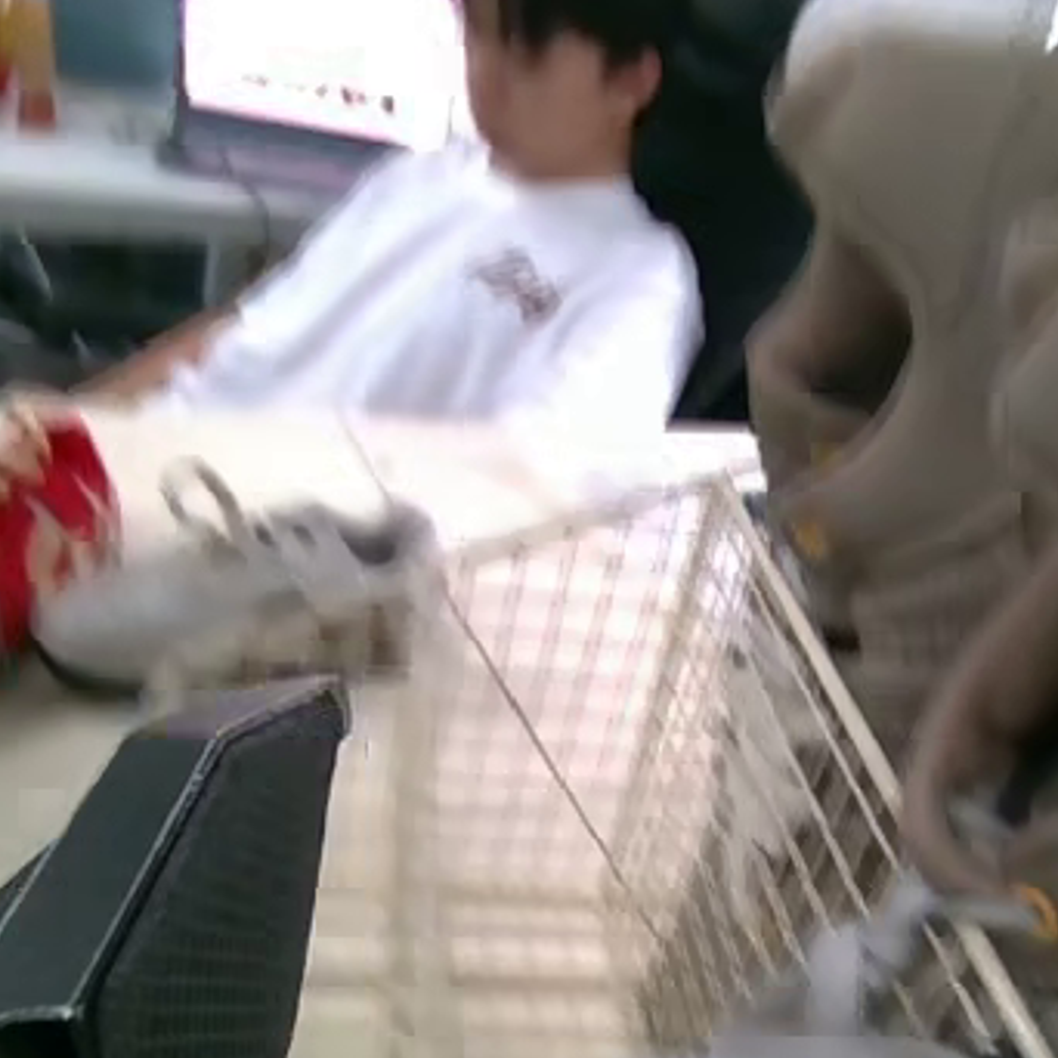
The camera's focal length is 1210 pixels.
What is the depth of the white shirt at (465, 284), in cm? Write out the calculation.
True size ≈ 33.6 cm
Edge pixels: (277, 273), (697, 298)
Size in pixels = √((697 - 277)² + (298 - 273)²) = 421 px
Distance = focal length · true size / size in pixels = 1210 · 33.6 / 421 = 96.6 cm
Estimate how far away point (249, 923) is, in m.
0.078
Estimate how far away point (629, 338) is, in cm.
91.3
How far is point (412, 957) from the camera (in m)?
0.376
